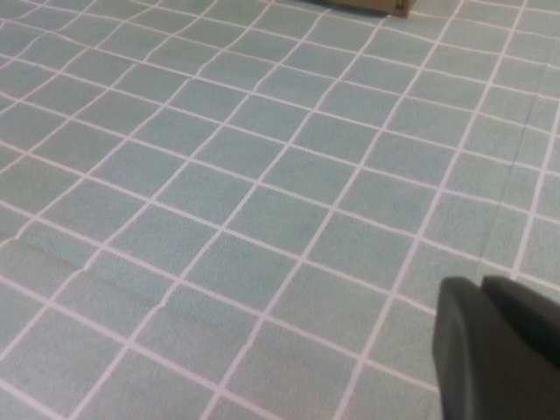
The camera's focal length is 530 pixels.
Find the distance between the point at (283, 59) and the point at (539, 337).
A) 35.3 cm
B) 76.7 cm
A

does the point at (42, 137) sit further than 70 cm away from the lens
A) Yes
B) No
B

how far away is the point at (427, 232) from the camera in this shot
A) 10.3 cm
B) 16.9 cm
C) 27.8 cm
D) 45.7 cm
C

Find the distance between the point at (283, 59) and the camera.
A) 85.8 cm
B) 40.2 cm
B

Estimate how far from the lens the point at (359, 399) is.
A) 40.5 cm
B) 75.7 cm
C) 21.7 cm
C

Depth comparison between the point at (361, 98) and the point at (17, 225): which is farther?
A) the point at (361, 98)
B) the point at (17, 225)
A

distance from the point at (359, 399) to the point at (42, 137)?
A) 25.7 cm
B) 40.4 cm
A

